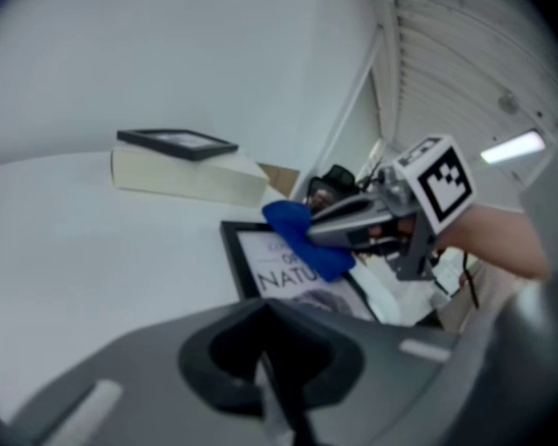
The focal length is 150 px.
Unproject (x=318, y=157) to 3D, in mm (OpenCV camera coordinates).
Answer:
(341, -560, 1251)

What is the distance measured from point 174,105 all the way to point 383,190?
1.915 ft

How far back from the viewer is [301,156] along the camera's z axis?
1066 mm

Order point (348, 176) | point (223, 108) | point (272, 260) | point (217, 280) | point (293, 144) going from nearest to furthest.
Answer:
point (217, 280) < point (272, 260) < point (223, 108) < point (293, 144) < point (348, 176)

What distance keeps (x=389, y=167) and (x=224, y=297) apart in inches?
8.78

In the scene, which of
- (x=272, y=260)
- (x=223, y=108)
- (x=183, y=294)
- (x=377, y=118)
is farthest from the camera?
(x=377, y=118)

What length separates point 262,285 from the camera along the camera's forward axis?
135 mm

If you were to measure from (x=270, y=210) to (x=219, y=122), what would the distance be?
0.515m

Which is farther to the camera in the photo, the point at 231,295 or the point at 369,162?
the point at 369,162

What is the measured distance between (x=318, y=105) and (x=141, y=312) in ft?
3.901

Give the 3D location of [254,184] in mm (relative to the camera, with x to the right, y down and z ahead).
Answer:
(-40, -62, 240)

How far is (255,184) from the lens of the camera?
0.791 ft

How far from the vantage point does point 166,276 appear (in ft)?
0.349

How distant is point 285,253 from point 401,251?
138 mm

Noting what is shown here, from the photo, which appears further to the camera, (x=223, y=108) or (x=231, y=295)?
(x=223, y=108)

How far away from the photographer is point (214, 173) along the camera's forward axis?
20.4cm

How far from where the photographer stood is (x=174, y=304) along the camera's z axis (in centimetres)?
9.3

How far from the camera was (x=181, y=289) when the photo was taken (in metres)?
0.105

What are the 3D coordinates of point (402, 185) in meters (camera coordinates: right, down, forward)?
(0.130, -0.038, 0.138)

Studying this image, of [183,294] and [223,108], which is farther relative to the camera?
[223,108]

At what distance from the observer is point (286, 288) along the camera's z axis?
0.469ft

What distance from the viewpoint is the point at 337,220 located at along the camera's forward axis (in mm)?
173

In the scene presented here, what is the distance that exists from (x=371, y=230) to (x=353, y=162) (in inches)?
106.68
